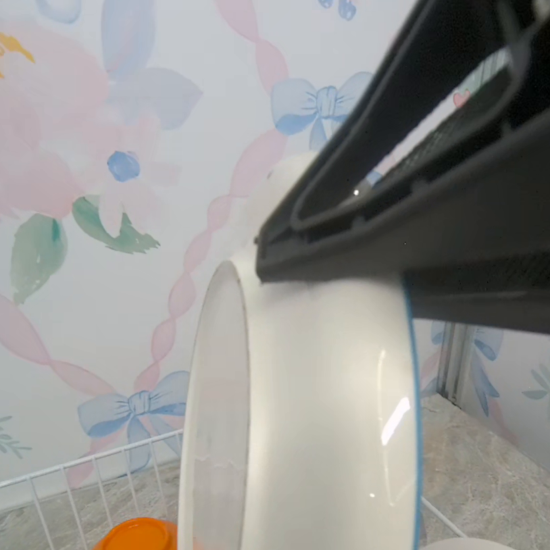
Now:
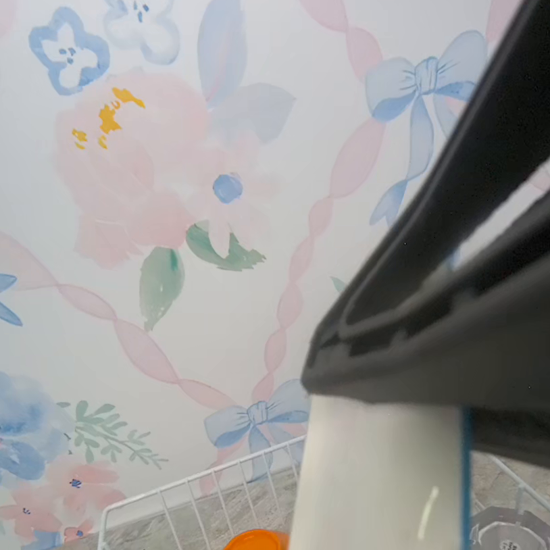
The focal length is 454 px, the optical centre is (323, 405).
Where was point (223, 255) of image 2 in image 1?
[113, 234]
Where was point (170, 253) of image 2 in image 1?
[52, 222]
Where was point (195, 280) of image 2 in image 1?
[79, 255]
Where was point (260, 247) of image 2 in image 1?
[154, 232]
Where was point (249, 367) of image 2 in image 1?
[134, 354]
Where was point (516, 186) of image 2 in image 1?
moved
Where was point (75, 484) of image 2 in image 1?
out of view
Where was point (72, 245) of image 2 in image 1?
out of view
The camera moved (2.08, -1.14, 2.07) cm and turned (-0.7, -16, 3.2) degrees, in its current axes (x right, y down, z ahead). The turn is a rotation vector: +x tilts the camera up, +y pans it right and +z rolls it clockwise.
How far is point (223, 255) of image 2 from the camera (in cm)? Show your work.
Match in image 1: (113, 234)
Lens distortion: small, but non-square pixels can throw off triangulation
Depth by eye ≈ 51.3 cm
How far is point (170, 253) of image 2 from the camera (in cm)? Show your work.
Match in image 1: (52, 222)
Lens distortion: small, but non-square pixels can throw off triangulation
Depth by eye ≈ 49.8 cm
